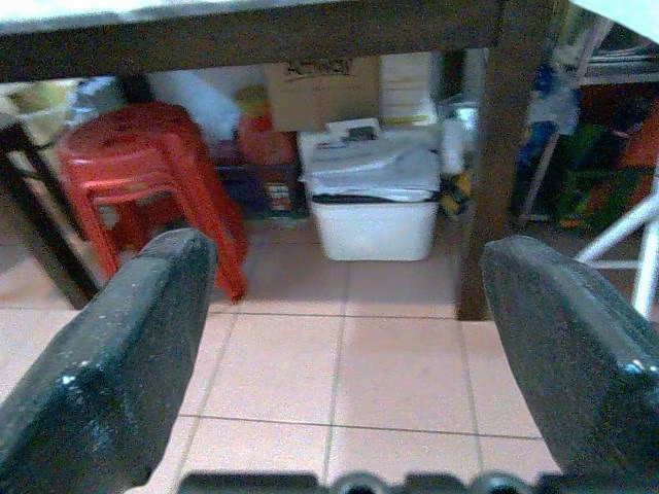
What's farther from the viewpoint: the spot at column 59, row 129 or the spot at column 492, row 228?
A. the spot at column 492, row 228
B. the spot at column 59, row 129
B.
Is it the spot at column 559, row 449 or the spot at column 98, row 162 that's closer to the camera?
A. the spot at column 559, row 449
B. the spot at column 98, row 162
A.
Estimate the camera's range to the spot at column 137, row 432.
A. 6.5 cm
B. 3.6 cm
A.
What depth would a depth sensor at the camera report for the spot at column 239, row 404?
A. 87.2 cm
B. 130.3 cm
A.
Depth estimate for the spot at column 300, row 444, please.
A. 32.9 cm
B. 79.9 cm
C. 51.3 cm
B.
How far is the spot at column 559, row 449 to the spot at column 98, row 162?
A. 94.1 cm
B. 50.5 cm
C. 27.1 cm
A.
